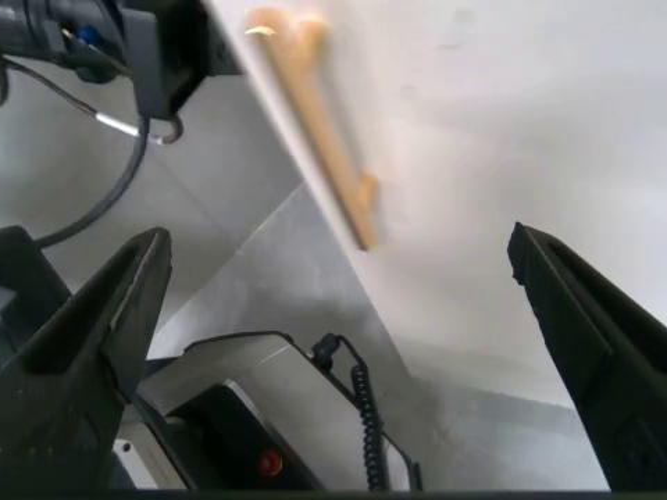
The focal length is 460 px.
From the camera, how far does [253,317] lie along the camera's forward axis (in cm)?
91.1

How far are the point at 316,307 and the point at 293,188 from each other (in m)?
0.293

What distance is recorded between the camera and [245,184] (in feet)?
3.005

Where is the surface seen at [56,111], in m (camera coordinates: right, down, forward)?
(-0.396, -0.198, 0.626)

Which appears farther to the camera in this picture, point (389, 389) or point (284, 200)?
point (284, 200)

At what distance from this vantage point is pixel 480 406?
28.16 inches

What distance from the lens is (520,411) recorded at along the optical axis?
696 mm

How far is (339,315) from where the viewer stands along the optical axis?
2.795 feet

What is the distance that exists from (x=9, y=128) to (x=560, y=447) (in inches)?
35.09

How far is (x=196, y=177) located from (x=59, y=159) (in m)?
0.233

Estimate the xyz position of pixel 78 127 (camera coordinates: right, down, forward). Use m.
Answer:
(-0.380, -0.184, 0.656)

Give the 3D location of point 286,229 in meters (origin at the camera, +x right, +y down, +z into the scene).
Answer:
(-0.100, -0.044, 0.970)

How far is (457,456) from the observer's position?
0.691m

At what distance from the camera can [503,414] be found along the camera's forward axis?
701 millimetres

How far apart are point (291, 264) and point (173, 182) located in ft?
0.925

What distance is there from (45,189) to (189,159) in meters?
0.237

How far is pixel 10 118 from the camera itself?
59.5 cm

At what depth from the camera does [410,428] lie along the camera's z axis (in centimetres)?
72.8

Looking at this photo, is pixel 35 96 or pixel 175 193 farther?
pixel 175 193

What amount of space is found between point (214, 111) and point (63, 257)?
36.0 cm
